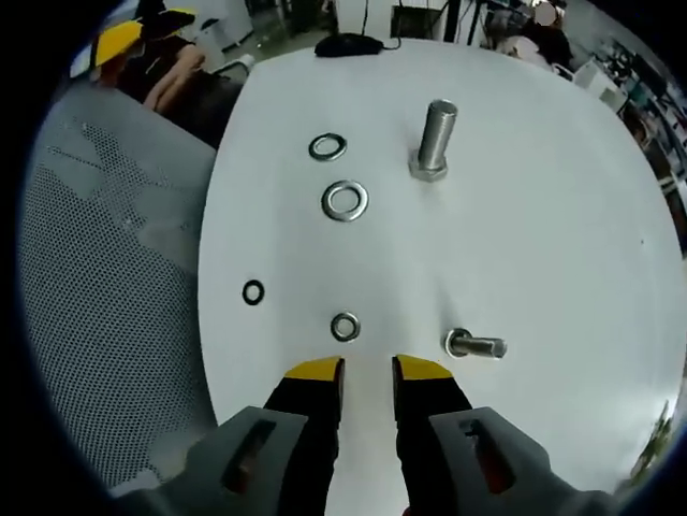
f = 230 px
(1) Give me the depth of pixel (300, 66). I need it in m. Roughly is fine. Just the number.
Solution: 0.26
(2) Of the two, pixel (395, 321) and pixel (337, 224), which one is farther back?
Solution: pixel (337, 224)
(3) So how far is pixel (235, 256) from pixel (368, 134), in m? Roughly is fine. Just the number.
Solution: 0.16
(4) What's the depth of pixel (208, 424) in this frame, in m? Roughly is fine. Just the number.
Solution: 0.13
